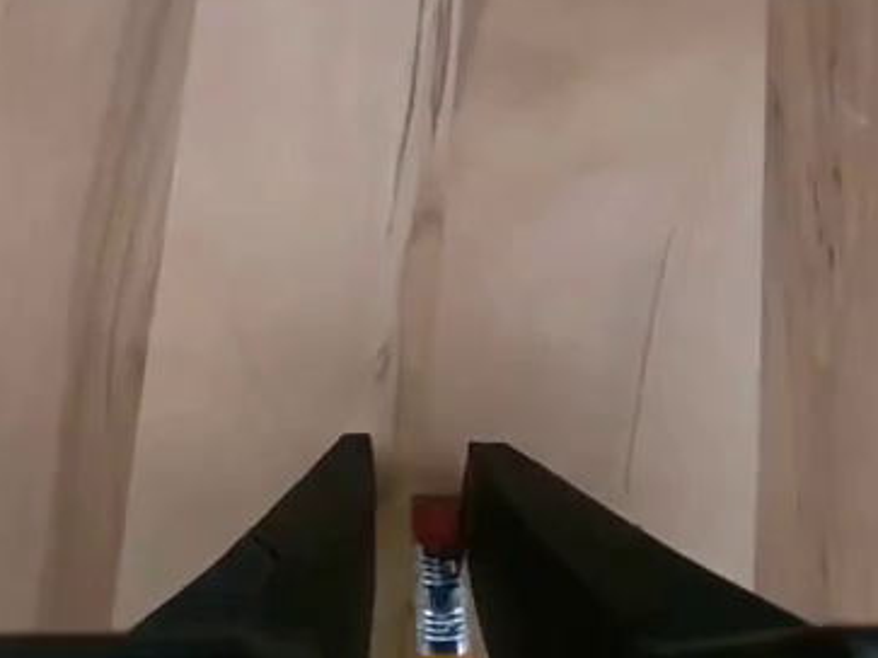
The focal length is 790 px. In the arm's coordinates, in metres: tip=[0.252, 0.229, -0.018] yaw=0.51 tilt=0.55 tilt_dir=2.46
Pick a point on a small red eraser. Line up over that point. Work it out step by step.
Small red eraser: at (439, 509)
Spot straight below the gripper: (429, 467)
Gap right in the picture ≈ 0.002 m
Gap up in the picture ≈ -0.005 m
Picture right, in the arm's axes = (cos(yaw), sin(yaw)) = (cos(0.51), sin(0.51)) = (0.873, 0.488)
Picture up, in the arm's axes = (-sin(yaw), cos(yaw)) = (-0.488, 0.873)
Move = gap right * picture right + gap up * picture up = 0.002 * (0.873, 0.488) + (-0.005) * (-0.488, 0.873) = (0.004, -0.003) m
New position = tip + move = (0.252, 0.229) + (0.004, -0.003) = (0.256, 0.226) m
Distance to move = sqrt(0.004^2 + (-0.003)^2) = 0.005 m
Lined up before the move (within 0.02 m)? 0.005 < 0.02, so yes
